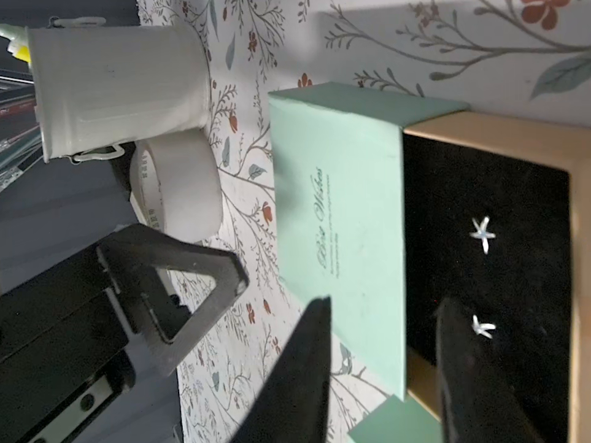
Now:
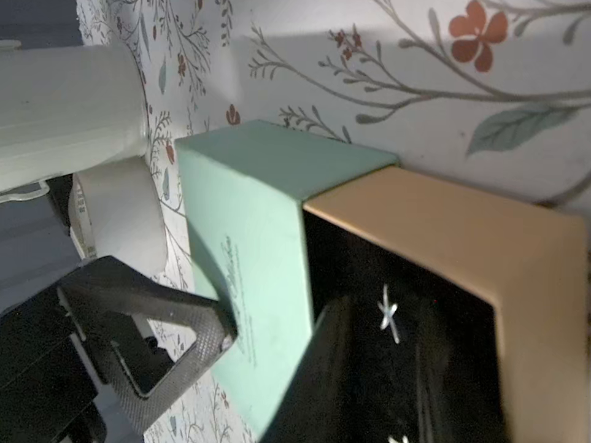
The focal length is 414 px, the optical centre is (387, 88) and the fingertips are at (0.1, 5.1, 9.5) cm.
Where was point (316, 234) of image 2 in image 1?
[410, 157]
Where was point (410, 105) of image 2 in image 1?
[481, 61]
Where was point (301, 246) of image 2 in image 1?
[399, 164]
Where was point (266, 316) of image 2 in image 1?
[353, 230]
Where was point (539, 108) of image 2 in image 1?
out of view
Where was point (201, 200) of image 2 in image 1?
[293, 142]
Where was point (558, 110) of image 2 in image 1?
out of view
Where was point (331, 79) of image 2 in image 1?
[408, 44]
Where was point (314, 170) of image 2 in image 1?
[405, 108]
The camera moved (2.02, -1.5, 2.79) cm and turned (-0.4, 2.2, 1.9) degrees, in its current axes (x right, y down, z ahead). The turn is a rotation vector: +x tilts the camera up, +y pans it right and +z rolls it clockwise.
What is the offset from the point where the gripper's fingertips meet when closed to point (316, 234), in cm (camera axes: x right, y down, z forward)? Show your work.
Match in image 1: (410, 157)
Lens distortion: small
Without the rotation = (410, 157) rotated by (0.4, -2.2, -1.9) degrees = (396, 153)
Shift in y = 153 − 234 = -81 px
Pixels from centre = 153 − 88 = 65 px
Depth = (focal length × move down − pixels from centre × move ahead) / shift = (414 × (-1.5) − 65 × 2.79) / (-81) = (-621 − 181.35) / (-81) = -802.35 / (-81) = 9.9 cm
Right of the camera ≈ -1.7 cm
Down from the camera ≈ 3.2 cm
Offset = (right, down, depth) − fingertips = (-1.7, 3.2, 9.9) − (0.1, 5.1, 9.5) = (-1.8, -1.9, 0.4) cm
Is that point where the fingertips would close? maybe
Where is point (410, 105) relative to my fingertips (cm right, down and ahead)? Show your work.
Match in image 1: (481, 61)
Lens distortion: small
Without the rotation = (481, 61) rotated by (0.4, -2.2, -1.9) degrees = (463, 56)
Shift in x = 463 − 410 = 53 px
Pixels from centre = 463 − 387 = 76 px
Depth = (focal length × move right − pixels from centre × move ahead) / shift = (414 × 2.02 − 76 × 2.79) / 53 = (836.28 − 212.04) / 53 = 624.24 / 53 = 11.8 cm
Right of the camera = (x − centre x) × depth / focal length = (410 − 387) × 11.8 / 414 = 0.7 cm
Down from the camera = (y − centre y) × depth / focal length = (105 − 88) × 11.8 / 414 = 0.5 cm
Offset = (right, down, depth) − fingertips = (0.7, 0.5, 11.8) − (0.1, 5.1, 9.5) = (0.6, -4.6, 2.3) cm
Is that point where the fingertips would close? no
